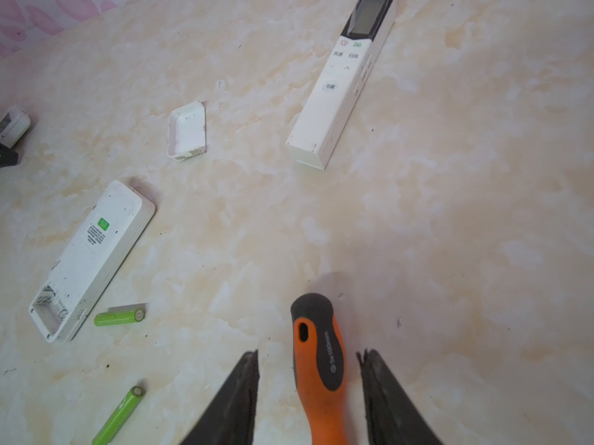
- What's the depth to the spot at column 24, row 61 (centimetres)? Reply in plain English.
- Around 43.6 cm.
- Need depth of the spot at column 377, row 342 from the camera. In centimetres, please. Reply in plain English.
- The spot at column 377, row 342 sits about 15.4 cm away.
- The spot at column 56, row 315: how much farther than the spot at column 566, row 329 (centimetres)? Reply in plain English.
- Around 10.7 cm deeper.
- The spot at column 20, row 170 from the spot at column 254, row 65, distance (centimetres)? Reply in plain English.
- The distance is about 33.6 cm.
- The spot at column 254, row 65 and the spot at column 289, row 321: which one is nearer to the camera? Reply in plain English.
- The spot at column 289, row 321 is closer.
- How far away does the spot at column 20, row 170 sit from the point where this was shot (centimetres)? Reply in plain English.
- About 34.0 cm.
